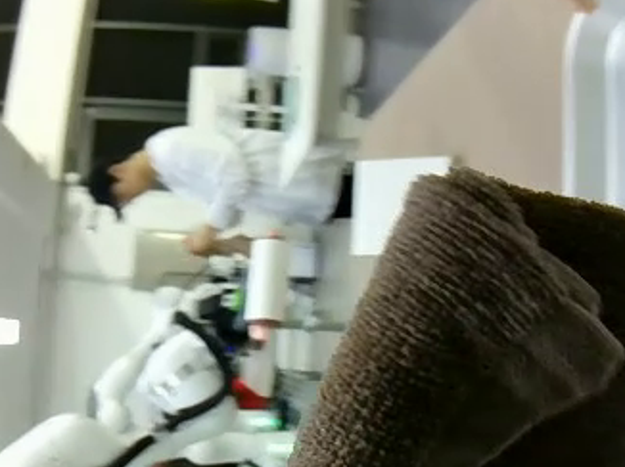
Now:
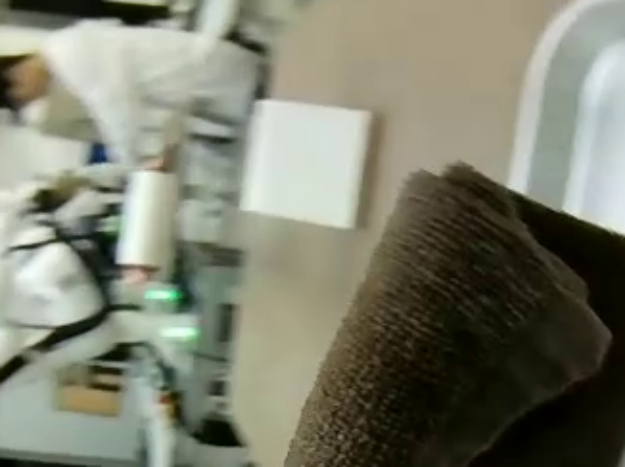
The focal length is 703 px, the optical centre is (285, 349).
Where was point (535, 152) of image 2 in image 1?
[581, 119]
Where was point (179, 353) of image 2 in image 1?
out of view
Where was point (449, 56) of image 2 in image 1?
[508, 92]
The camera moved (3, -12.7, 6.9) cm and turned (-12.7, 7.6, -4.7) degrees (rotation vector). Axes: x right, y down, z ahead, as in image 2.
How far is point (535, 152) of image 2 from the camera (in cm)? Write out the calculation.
Same point in image 1: (581, 119)
Lens distortion: too large to triangulate
Depth by eye ≈ 32.5 cm
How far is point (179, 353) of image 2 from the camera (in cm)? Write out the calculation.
Same point in image 1: out of view, so can't triangulate
Depth by eye ≈ 236.0 cm
